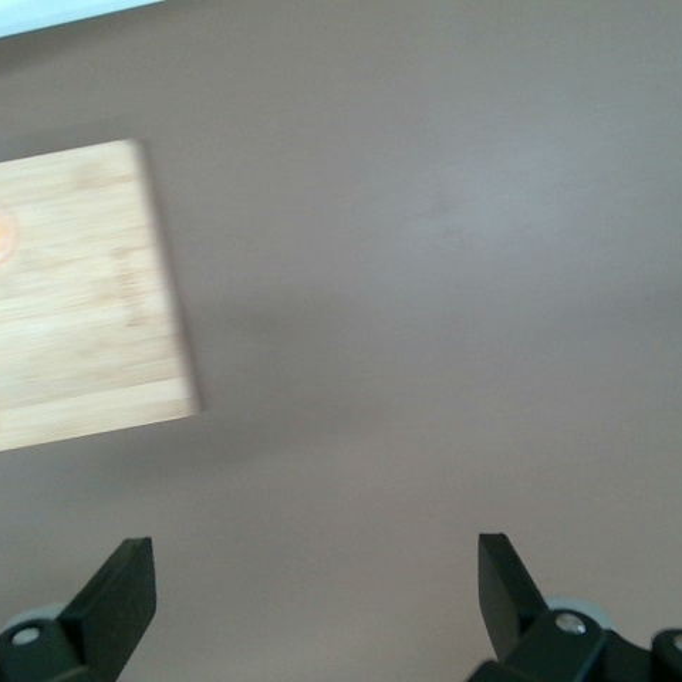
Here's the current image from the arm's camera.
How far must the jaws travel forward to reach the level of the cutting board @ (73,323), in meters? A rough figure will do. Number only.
0.31
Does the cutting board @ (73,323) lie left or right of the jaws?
left
